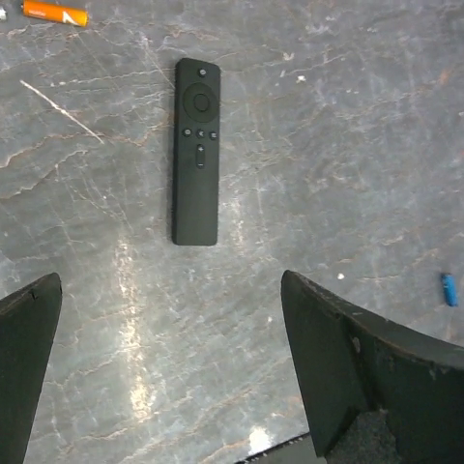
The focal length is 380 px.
Compute the depth of the remote at (196,92) in camera coordinates. Reply in plain English.

Approximately 30.5 cm.

How long does the remote at (196,92) measure from end to end? Reply in plain English.

About 14.9 cm, I think.

I want to know how far the remote at (196,92) is from the blue battery at (448,280). Reply in plain English.

Approximately 39.5 cm.

